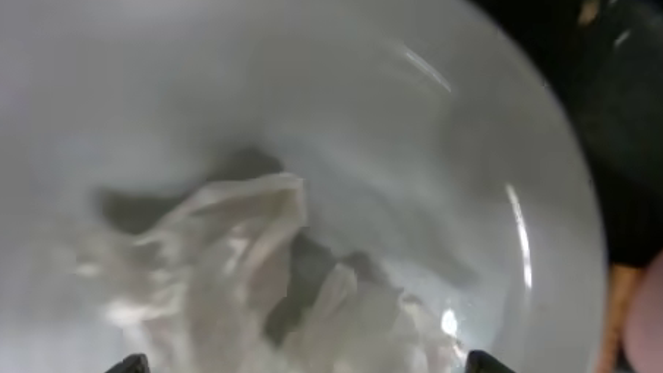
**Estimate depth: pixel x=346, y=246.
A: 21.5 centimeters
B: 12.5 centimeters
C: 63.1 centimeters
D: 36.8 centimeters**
B

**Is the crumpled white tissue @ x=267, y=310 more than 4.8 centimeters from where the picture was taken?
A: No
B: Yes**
B

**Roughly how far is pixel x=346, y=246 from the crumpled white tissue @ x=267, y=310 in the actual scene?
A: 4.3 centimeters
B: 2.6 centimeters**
B

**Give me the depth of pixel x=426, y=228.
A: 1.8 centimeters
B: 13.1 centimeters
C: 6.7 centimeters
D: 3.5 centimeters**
B

